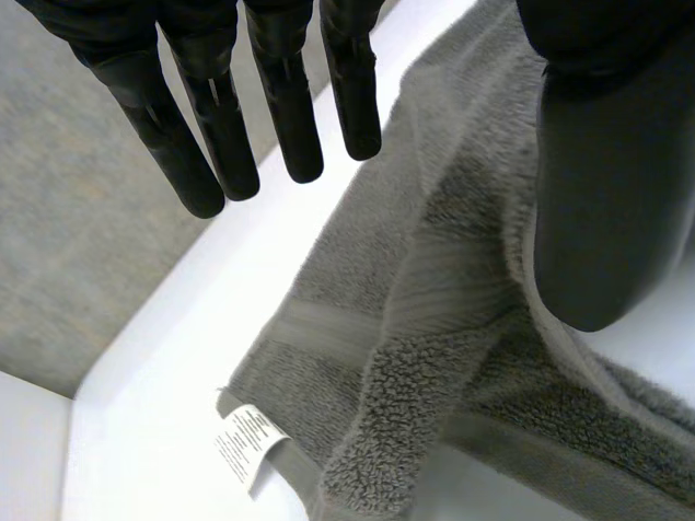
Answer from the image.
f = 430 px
From where the picture was taken, the point at 13,331 is about 560 mm away.
The point at 55,393 and the point at 397,49 are 656 mm apart.
Of the two, the point at 147,479 and the point at 18,484, the farther is the point at 18,484.
The Euclidean distance from the point at 147,479 to the point at 134,373 measures 179 mm.
The distance from the camera to the point at 158,408 is 415 mm.
The scene depth at the point at 397,49 is 558 mm.
The point at 55,393 appears at a camera distance of 588 mm.
Measured from the camera, the point at 134,373 is 506 mm away.
